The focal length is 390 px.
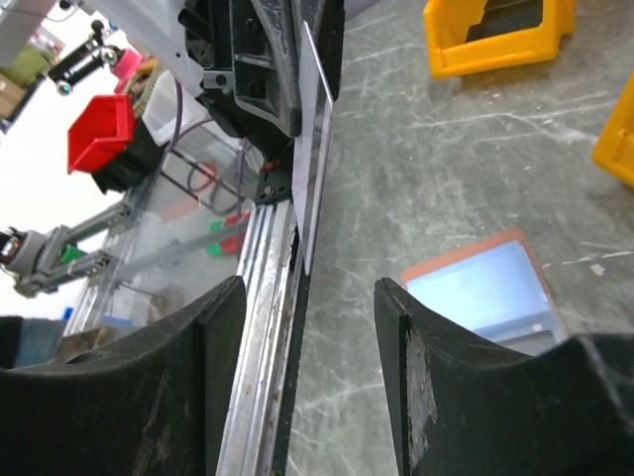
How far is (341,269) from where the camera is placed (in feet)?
1.319

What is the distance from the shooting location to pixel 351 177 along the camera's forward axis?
0.461m

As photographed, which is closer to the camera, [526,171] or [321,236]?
[526,171]

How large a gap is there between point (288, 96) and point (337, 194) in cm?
31.1

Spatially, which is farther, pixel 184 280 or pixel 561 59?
pixel 184 280

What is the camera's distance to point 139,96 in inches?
36.77

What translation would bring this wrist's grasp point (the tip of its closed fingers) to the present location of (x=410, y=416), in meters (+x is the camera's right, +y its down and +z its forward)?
(0.023, 0.024, -0.062)

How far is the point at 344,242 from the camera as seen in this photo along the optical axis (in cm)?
41.7

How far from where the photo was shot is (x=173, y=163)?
0.831 m

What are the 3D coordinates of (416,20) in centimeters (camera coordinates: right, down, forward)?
(12.7, -29.6, 53.3)

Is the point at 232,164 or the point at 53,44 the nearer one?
the point at 232,164

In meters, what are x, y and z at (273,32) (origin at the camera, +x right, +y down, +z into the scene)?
(-0.021, -0.084, 0.161)

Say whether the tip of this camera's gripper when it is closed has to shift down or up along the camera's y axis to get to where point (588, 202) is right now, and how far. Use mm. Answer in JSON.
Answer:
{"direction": "up", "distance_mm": 41}

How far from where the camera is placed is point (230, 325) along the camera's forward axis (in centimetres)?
12.5

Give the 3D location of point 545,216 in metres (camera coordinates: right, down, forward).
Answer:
(0.172, -0.014, 0.301)

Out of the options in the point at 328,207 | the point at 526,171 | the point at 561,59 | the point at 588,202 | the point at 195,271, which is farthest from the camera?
the point at 195,271

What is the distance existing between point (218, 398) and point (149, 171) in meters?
0.840

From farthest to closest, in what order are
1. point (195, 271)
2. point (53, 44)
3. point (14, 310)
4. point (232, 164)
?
point (53, 44), point (14, 310), point (232, 164), point (195, 271)

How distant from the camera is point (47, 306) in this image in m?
0.953

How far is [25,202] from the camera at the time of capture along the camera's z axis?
1.918m

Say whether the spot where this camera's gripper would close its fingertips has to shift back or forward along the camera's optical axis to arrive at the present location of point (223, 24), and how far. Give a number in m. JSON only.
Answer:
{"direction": "forward", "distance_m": 0.066}

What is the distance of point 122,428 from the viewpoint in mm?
59

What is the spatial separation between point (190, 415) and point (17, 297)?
124.1cm

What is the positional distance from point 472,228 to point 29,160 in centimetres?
253.6

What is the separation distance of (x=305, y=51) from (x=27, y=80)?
3.211 meters

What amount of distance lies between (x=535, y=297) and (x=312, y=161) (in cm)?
21.3

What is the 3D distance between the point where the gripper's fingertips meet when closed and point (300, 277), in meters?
0.288
